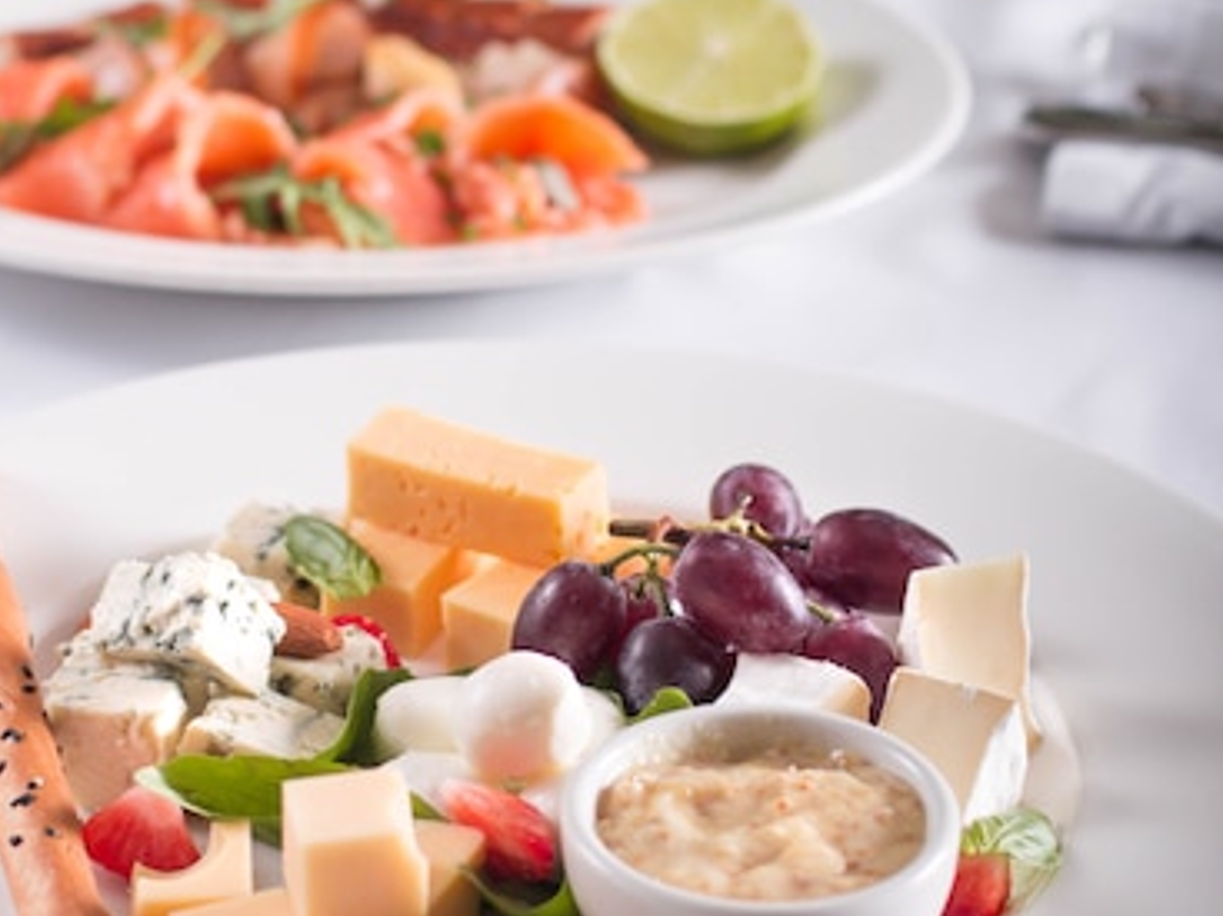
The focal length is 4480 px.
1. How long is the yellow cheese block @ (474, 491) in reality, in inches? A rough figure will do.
around 2 in
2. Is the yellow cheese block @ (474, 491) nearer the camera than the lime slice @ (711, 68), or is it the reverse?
the yellow cheese block
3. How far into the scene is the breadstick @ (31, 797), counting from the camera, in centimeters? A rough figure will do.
around 81 cm
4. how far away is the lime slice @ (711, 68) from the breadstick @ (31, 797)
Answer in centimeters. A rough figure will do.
around 42 cm
